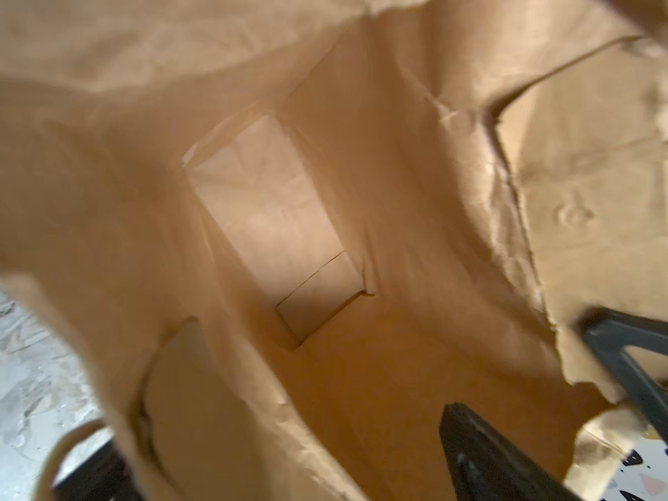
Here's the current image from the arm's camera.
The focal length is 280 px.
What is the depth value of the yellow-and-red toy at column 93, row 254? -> no yellow-and-red toy visible
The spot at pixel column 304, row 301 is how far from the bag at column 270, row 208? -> approx. 10.1 cm
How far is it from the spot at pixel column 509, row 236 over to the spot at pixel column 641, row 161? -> approx. 4.6 cm
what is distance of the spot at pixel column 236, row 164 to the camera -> approx. 26.2 cm
